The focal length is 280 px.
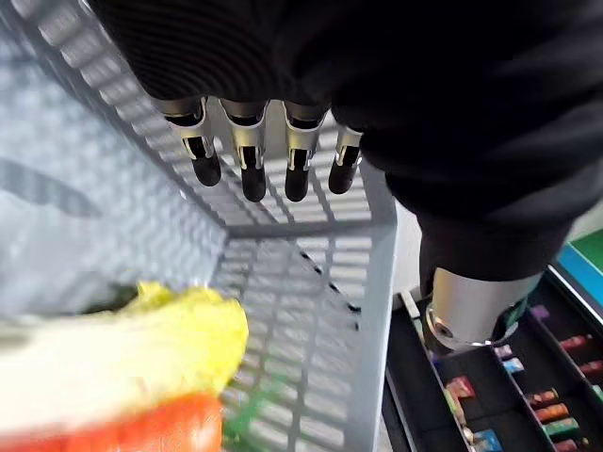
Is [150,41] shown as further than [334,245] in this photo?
No

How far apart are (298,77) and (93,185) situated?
242mm

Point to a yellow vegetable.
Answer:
(141, 347)

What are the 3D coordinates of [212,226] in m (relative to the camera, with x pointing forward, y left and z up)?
(0.343, 0.115, 0.011)

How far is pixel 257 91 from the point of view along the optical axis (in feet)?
0.245

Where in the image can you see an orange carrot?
(152, 432)

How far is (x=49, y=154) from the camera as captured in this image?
8.02 inches

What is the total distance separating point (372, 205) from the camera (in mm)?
262

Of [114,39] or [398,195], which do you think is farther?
[398,195]

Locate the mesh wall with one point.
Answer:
(310, 272)

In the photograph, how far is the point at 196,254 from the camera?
0.318m

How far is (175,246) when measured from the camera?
29.6 centimetres

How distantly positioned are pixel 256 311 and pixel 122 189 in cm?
16.5

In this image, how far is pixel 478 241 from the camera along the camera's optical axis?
3.60 inches

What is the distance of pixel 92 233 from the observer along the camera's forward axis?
0.228 metres

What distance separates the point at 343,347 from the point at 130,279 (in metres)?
0.194

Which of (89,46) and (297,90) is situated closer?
(297,90)

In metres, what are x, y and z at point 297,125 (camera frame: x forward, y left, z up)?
(0.136, 0.005, 0.052)

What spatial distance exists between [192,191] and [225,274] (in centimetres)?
10.0

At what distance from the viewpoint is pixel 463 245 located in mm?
97
